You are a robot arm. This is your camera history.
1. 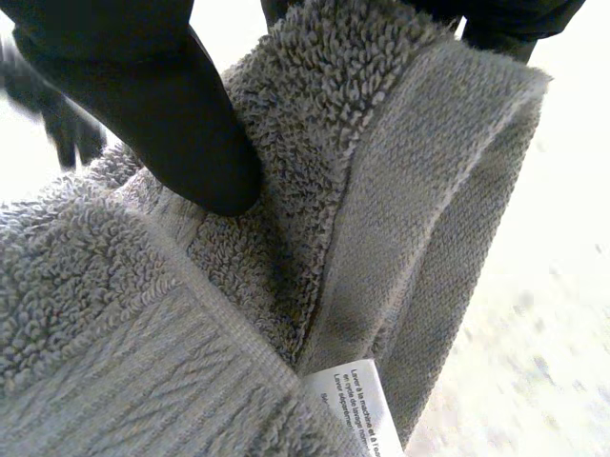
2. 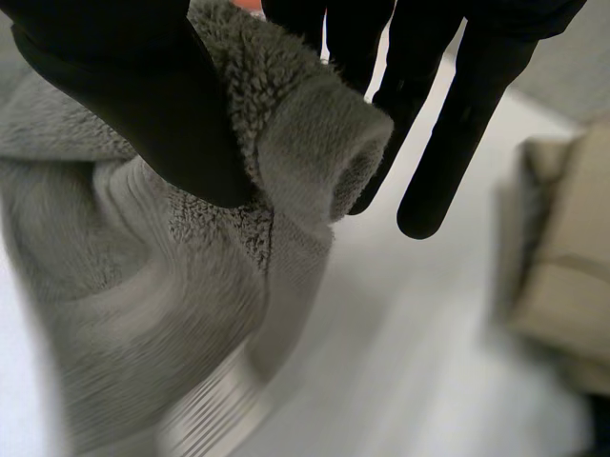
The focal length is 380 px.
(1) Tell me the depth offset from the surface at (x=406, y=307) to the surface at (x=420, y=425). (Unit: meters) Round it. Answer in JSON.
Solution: {"estimate_m": -0.04}
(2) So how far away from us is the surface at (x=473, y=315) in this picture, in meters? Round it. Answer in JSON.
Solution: {"estimate_m": 0.27}
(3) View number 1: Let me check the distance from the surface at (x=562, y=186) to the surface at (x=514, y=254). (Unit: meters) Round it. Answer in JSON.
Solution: {"estimate_m": 0.12}
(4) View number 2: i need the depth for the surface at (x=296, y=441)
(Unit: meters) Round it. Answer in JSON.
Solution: {"estimate_m": 0.22}
